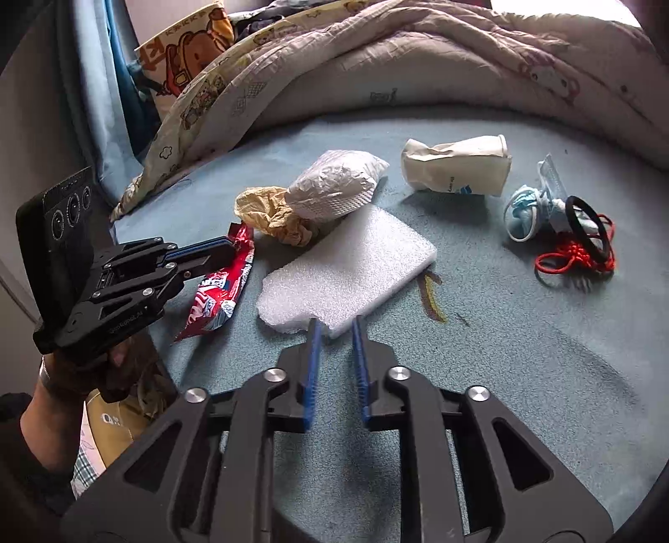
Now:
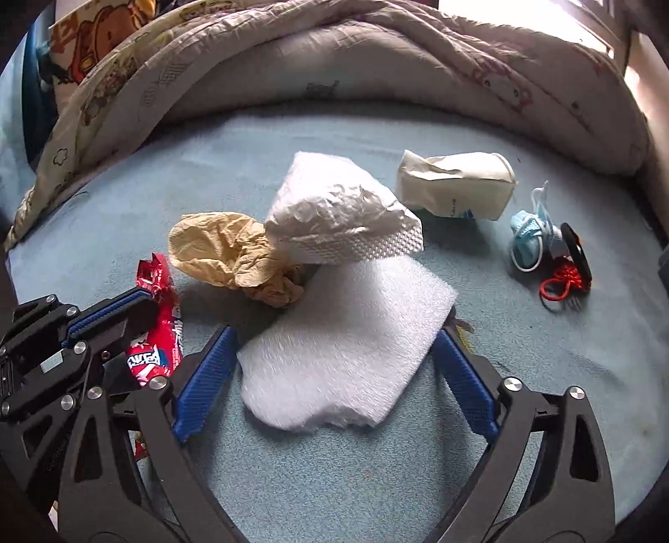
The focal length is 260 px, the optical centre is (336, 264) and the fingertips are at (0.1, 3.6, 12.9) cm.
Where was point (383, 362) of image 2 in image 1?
[352, 290]
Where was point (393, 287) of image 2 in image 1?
[378, 240]
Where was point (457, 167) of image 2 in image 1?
[452, 148]
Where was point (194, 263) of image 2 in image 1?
[250, 214]
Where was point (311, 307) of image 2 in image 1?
[318, 249]
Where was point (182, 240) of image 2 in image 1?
[245, 202]
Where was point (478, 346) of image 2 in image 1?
[441, 295]
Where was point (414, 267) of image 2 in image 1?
[403, 229]
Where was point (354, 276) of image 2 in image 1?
[352, 231]
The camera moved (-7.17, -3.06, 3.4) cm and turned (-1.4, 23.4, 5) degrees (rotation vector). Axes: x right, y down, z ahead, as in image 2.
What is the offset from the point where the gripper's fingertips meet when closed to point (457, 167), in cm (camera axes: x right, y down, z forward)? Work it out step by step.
Match in image 1: (452, 148)
Lens distortion: large, but it mostly cancels out here
Without the rotation = (452, 148) rotated by (1.4, -23.4, -5) degrees = (330, 145)
Disparity in x = 330 - 457 = -127 px
Pixels from centre = 330 - 336 = -6 px
Depth = (focal length * move right - pixels from centre * move ahead) / disparity = (260 * (-7.17) - (-6) * 3.4) / (-127) = (-1864.2 - (-20.4)) / (-127) = -1843.8 / (-127) = 14.5 cm
Right of the camera: about 7.7 cm
Down from the camera: about -6.2 cm
Offset = (right, down, depth) - fingertips = (7.7, -6.2, 14.5) - (0.1, 3.6, 12.9) = (7.6, -9.8, 1.6) cm
Between the fingers? no
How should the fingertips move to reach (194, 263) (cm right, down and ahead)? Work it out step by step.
Match in image 1: (250, 214)
Lens distortion: large, but it mostly cancels out here
Without the rotation = (250, 214) rotated by (1.4, -23.4, -5) degrees = (97, 208)
Disparity in x = 97 - 194 = -97 px
Pixels from centre = 97 - 336 = -239 px
Depth = (focal length * move right - pixels from centre * move ahead) / disparity = (260 * (-7.17) - (-239) * 3.4) / (-97) = (-1864.2 - (-812.6)) / (-97) = -1051.6 / (-97) = 10.8 cm
Right of the camera: about -6.6 cm
Down from the camera: about 0.0 cm
Offset = (right, down, depth) - fingertips = (-6.6, 0.0, 10.8) - (0.1, 3.6, 12.9) = (-6.7, -3.6, -2.1) cm
Between the fingers? no
